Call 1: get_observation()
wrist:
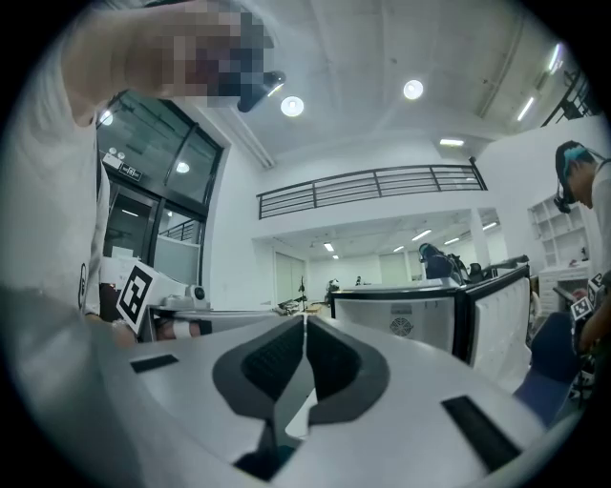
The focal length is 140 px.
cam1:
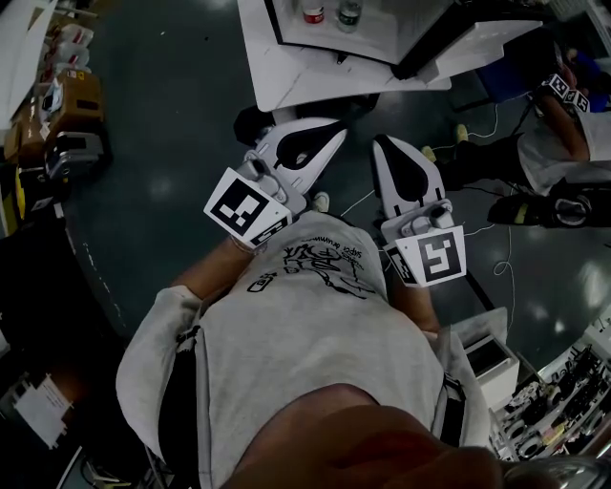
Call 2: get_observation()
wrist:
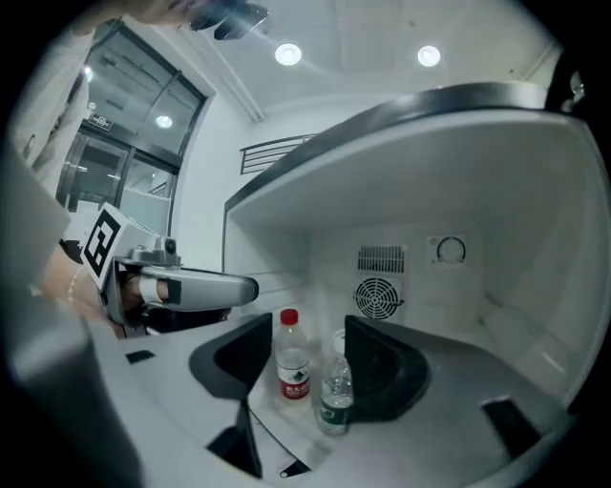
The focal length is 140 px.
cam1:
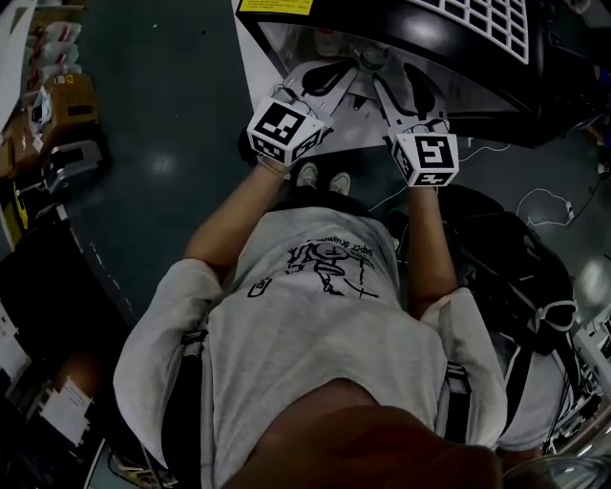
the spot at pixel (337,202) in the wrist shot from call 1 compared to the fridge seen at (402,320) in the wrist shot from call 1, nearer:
The fridge seen at (402,320) in the wrist shot from call 1
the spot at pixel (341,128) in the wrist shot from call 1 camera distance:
3.3 meters
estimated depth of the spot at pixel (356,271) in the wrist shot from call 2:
0.3 meters
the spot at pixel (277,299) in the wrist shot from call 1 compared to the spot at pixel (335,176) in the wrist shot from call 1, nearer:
The spot at pixel (335,176) in the wrist shot from call 1
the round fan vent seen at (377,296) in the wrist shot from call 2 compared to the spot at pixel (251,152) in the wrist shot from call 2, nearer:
The round fan vent seen at (377,296) in the wrist shot from call 2
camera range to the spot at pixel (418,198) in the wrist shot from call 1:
2.6 meters
